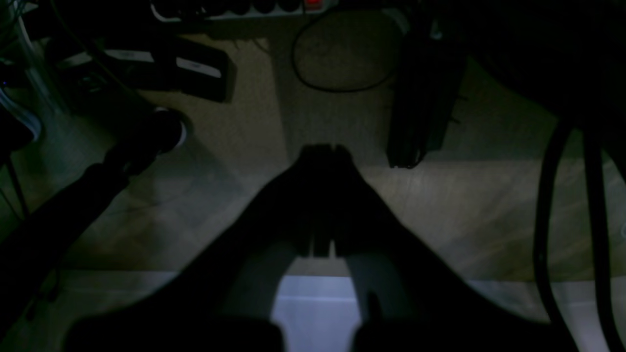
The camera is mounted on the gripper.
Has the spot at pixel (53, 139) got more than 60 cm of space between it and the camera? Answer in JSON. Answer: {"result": true}
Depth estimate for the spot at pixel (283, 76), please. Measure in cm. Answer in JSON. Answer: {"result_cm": 64.9}
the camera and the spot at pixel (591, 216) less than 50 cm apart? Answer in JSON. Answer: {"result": false}
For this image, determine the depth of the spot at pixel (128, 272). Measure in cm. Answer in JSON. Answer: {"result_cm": 130.8}
